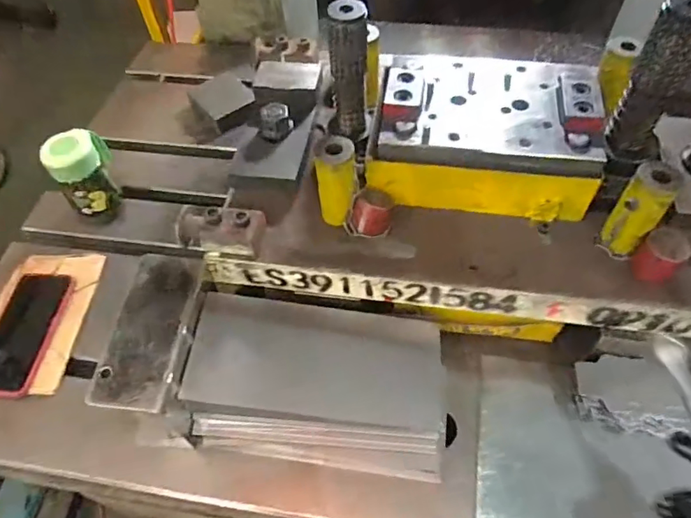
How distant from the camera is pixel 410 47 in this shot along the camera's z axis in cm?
131.7

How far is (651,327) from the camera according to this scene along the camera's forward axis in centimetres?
52.0

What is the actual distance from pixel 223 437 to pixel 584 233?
0.444m

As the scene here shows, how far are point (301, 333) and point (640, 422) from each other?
363mm

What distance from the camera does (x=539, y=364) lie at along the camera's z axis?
1.927ft

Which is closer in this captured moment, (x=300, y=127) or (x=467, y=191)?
(x=467, y=191)

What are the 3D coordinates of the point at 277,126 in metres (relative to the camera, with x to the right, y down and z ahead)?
(-0.081, -0.157, 0.606)

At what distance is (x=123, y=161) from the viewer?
2.693 feet

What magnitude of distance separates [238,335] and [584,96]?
43.8 cm

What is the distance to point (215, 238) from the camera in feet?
1.727

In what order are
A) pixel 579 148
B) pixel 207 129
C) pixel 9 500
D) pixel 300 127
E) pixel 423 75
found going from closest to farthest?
pixel 579 148 < pixel 423 75 < pixel 300 127 < pixel 207 129 < pixel 9 500

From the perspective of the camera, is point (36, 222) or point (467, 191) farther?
point (36, 222)

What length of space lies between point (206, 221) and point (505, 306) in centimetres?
32.2

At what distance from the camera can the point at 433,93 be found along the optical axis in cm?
55.6

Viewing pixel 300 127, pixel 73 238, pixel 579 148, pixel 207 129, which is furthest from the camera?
pixel 207 129

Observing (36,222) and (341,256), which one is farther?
(36,222)

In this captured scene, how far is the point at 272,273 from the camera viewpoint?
556 mm

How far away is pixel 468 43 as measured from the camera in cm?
129.6

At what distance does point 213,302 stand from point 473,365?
0.310 meters

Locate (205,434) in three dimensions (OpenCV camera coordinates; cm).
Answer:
(-14.9, 18.7, 54.3)

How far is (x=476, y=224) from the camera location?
52.2cm

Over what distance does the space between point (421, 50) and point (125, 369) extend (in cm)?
110.9

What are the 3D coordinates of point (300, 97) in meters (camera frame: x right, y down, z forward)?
(-0.058, -0.209, 0.657)
